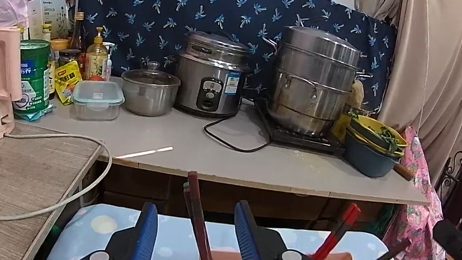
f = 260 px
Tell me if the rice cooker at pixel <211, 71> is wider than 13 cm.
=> Yes.
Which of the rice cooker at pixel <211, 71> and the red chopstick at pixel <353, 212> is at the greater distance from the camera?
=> The rice cooker.
